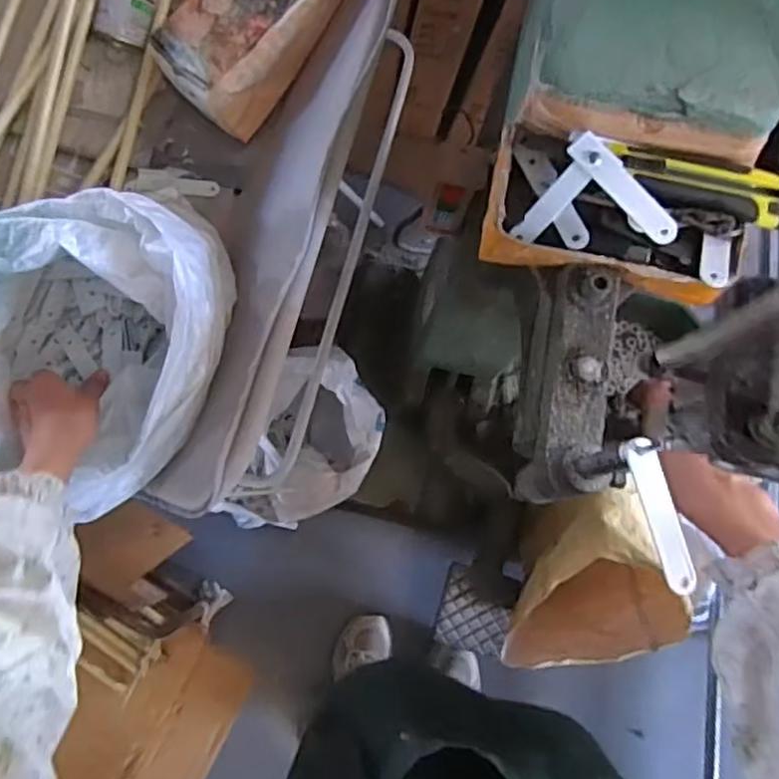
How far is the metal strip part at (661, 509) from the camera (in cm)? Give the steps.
Edge pixels: (635, 439), (688, 599)
True size ~ 9.4 cm
Size in the image = sqrt((688 - 635)**2 + (599 - 439)**2) = 169 px
Focal length ~ 660 px
Distance from the camera = focal length * true size / size in the image = 660 * 9.4 / 169 = 36.7 cm
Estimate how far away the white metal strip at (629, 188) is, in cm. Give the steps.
Edge pixels: (573, 135), (670, 244)
True size ~ 10.6 cm
Size in the image = sqrt((670 - 573)**2 + (244 - 135)**2) = 146 px
Distance from the camera = focal length * true size / size in the image = 660 * 10.6 / 146 = 47.9 cm
